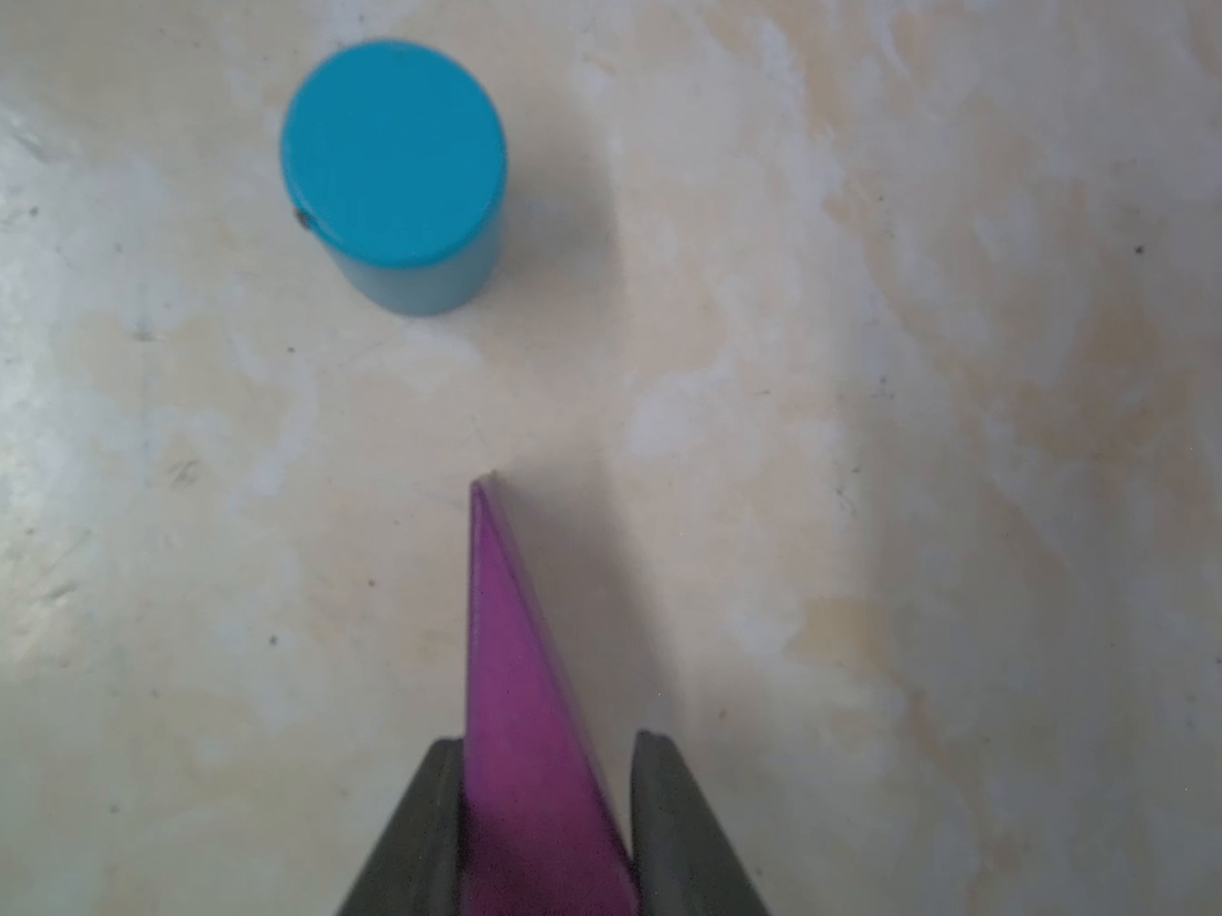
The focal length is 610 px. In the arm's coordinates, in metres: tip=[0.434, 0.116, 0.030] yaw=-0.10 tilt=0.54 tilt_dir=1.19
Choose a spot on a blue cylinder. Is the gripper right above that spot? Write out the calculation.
Blue cylinder: pixel (394, 147)
Going straight down, the gripper lands at: (561, 752)
Offset right in the image ≈ -0.025 m
Offset up in the image ≈ 0.081 m
Image right, in the arm's axes = (cos(yaw), sin(yaw)) = (cos(-0.10), sin(-0.10)) = (0.995, -0.100)
Image up, in the arm's axes = (-sin(yaw), cos(yaw)) = (0.100, 0.995)
Move = offset right * image right + offset up * image up = -0.025 * (0.995, -0.100) + 0.081 * (0.100, 0.995) = (-0.017, 0.083) m
Target = tip + move = (0.434, 0.116) + (-0.017, 0.083) = (0.417, 0.199) m
Length of the move = sqrt((-0.017)^2 + 0.083^2) = 0.085 m
Lined up (within 0.02 m)? 0.085 >= 0.02, so no
